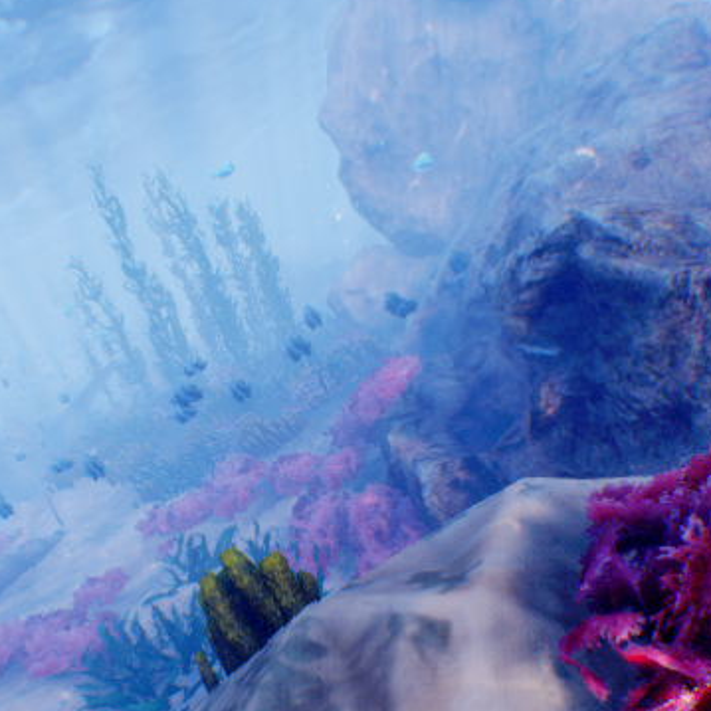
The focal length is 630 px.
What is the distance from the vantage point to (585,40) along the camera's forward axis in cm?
1703

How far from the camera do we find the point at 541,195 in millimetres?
9498

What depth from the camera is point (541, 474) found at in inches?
264

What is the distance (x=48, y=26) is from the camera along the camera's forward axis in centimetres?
1960

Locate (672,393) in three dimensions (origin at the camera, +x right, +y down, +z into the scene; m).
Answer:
(2.45, 0.36, 5.33)

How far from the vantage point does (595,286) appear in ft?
19.9

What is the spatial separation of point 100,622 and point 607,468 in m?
7.45

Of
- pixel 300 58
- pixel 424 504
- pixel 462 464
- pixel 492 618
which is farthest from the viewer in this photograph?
pixel 300 58

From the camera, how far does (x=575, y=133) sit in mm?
12708

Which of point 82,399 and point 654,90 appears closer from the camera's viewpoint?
point 654,90

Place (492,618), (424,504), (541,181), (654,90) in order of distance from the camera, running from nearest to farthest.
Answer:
1. (492,618)
2. (424,504)
3. (541,181)
4. (654,90)

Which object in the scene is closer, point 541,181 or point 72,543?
point 541,181

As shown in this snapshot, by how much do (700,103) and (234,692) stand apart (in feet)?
37.0

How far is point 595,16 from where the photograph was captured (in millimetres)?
17028

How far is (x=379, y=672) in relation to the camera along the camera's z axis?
6.99ft

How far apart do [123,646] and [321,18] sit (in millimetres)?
30742

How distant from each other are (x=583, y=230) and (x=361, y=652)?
4841 millimetres

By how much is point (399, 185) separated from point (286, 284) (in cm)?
1765

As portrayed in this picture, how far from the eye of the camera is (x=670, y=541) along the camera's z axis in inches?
76.6

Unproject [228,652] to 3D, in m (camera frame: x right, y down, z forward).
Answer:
(-0.79, 1.85, 3.63)

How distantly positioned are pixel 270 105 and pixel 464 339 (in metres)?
38.9

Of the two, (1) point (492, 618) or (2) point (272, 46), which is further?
(2) point (272, 46)

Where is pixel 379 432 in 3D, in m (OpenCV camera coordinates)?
(0.36, 1.38, 10.79)
